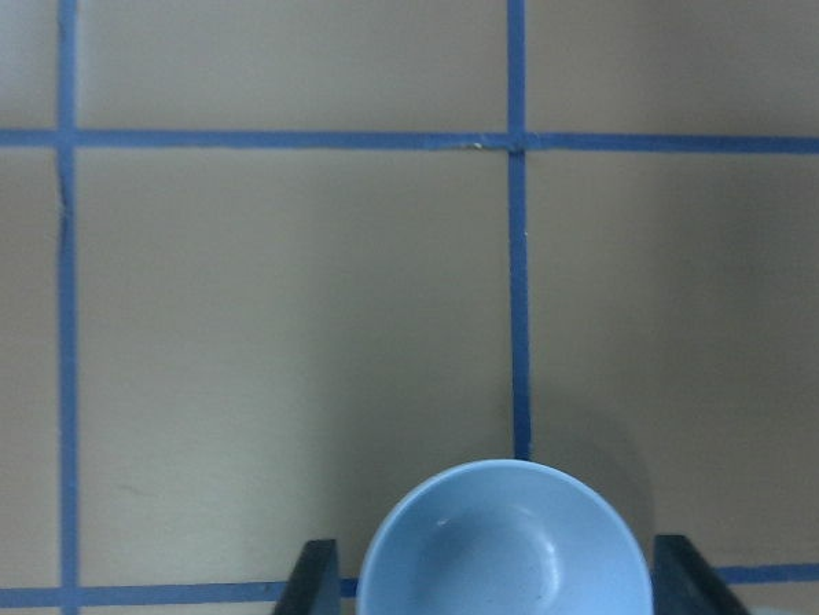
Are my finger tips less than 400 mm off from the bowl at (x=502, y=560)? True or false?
True.
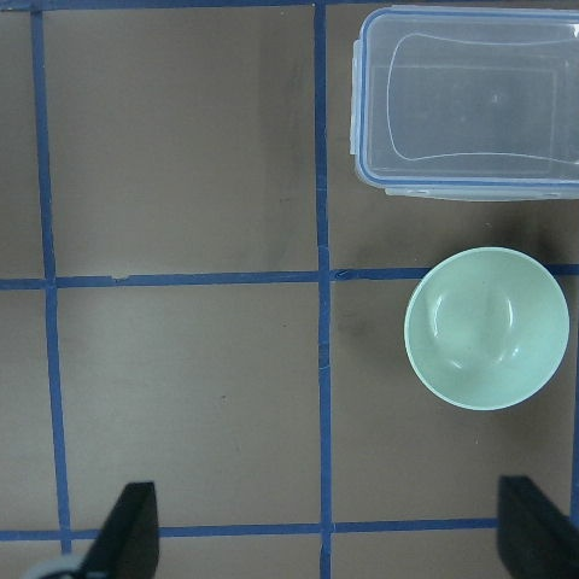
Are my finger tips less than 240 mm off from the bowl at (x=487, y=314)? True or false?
False.
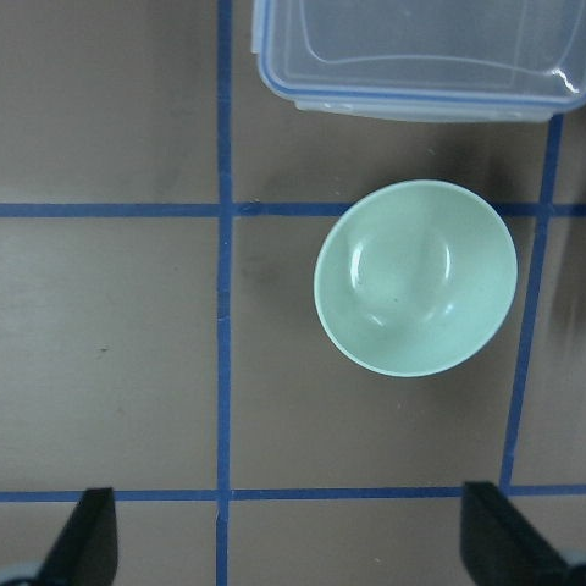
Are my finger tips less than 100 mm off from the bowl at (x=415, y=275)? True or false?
False.
